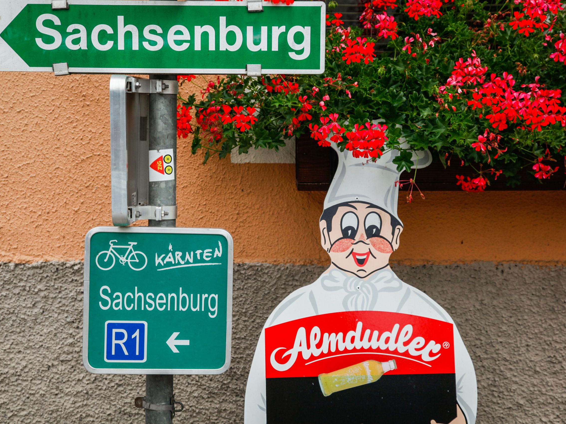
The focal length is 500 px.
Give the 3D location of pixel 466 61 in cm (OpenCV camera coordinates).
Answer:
(84, -69, 229)

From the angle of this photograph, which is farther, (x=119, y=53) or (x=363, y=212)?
(x=363, y=212)

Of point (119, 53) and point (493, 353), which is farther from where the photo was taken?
point (493, 353)

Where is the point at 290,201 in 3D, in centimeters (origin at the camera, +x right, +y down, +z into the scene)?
(4, -6, 269)

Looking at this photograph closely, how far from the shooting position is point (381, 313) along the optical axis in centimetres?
210

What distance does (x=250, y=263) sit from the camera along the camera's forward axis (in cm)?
268

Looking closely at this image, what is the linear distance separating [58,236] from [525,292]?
8.23 ft

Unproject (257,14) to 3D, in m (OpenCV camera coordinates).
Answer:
(-0.08, -0.62, 1.55)

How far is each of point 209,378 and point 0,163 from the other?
1.59 meters

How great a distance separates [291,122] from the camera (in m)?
2.10

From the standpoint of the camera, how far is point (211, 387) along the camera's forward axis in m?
2.68

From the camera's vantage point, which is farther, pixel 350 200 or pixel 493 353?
pixel 493 353

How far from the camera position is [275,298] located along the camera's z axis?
8.80ft

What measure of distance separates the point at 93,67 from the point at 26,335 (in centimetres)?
174

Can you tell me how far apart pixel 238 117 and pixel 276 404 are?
3.93 feet

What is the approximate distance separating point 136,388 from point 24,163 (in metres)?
1.33

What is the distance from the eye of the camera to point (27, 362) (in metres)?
2.65

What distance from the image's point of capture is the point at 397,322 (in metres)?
2.10

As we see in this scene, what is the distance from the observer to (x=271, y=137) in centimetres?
219

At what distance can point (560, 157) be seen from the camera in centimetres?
224

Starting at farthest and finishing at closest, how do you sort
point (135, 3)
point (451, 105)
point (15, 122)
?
point (15, 122) > point (451, 105) > point (135, 3)

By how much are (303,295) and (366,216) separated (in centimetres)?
43

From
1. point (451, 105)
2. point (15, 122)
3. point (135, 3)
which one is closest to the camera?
point (135, 3)
